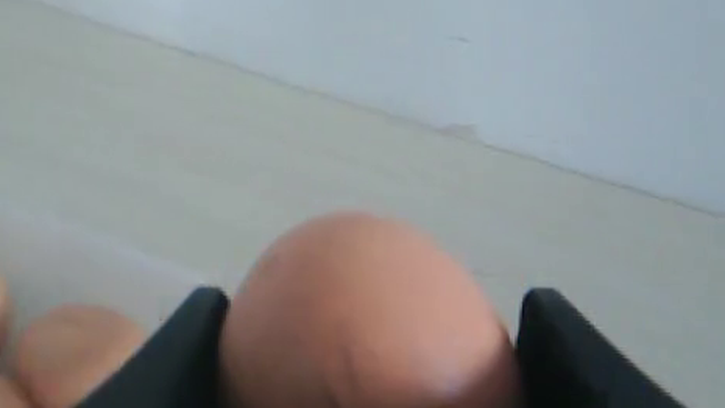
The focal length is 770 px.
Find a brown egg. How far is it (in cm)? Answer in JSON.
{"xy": [371, 388], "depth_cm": 9.4}
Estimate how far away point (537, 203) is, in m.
0.440
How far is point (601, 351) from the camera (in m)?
0.097
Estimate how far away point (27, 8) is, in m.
0.566
